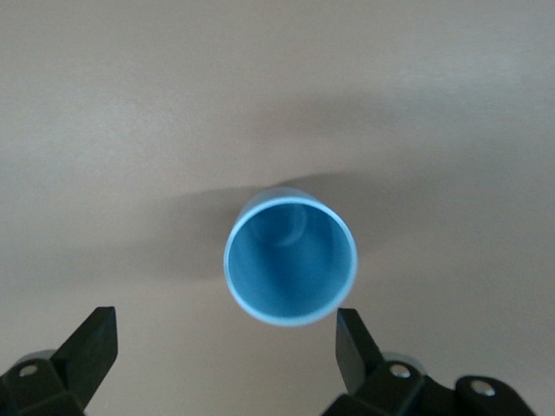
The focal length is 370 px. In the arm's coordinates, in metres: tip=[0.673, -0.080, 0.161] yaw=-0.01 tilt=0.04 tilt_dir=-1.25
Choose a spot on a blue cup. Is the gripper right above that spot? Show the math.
Blue cup: pixel (290, 259)
Spot straight below the gripper: (230, 290)
Error right in the image ≈ 0.044 m
Error up in the image ≈ -0.012 m, ignoring height (the point only appears above the landing spot because of the viewpoint)
Image right, in the arm's axes = (cos(yaw), sin(yaw)) = (cos(-0.01), sin(-0.01)) = (1.000, -0.010)
Image up, in the arm's axes = (-sin(yaw), cos(yaw)) = (0.010, 1.000)
Move = error right * image right + error up * image up = 0.044 * (1.000, -0.010) + (-0.012) * (0.010, 1.000) = (0.044, -0.012) m
New position = tip + move = (0.673, -0.080) + (0.044, -0.012) = (0.717, -0.092) m
Length of the move = sqrt(0.044^2 + (-0.012)^2) = 0.046 m
Lined up (within 0.02 m)? 0.046 >= 0.02, so no
